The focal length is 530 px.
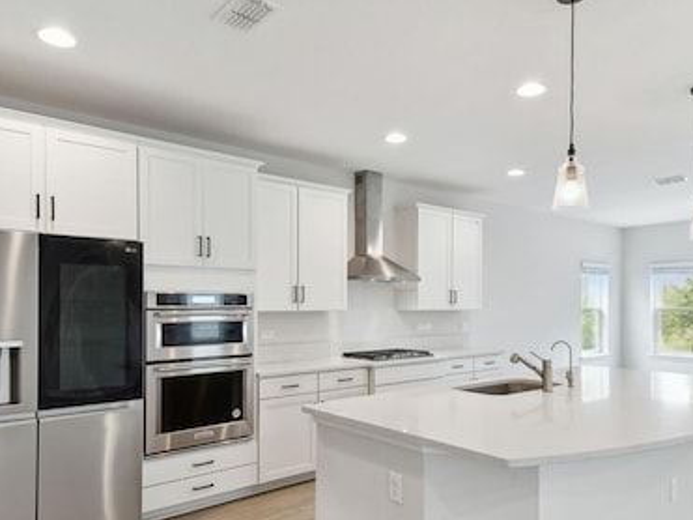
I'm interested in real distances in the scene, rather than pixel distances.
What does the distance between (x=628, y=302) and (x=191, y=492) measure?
757 cm

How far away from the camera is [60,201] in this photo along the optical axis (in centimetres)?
318

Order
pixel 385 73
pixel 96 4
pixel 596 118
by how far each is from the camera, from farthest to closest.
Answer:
pixel 596 118, pixel 385 73, pixel 96 4

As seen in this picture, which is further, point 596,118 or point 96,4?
point 596,118

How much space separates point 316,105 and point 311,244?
4.27 feet

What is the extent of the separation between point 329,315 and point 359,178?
1333mm

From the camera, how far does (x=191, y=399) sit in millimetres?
3494

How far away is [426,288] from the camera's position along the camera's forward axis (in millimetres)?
5418

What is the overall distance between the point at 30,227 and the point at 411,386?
312 centimetres

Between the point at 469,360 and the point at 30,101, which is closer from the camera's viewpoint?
the point at 30,101

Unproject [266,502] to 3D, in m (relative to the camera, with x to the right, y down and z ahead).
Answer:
(-0.56, 1.72, 3.69)

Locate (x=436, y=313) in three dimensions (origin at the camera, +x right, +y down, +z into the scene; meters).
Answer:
(1.01, 0.61, 5.87)

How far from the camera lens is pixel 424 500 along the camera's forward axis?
1983mm

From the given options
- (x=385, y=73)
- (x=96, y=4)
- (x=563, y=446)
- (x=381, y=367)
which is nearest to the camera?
(x=563, y=446)

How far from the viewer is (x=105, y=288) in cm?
310

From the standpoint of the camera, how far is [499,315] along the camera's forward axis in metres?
6.57

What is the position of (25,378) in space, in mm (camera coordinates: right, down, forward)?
(-1639, 619, 2785)

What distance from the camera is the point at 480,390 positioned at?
3211 millimetres

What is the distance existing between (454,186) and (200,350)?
3.40 meters

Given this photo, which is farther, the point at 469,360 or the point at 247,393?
the point at 469,360

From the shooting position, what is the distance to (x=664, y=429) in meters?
1.96

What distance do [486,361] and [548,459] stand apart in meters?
3.92

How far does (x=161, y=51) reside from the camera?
283 cm
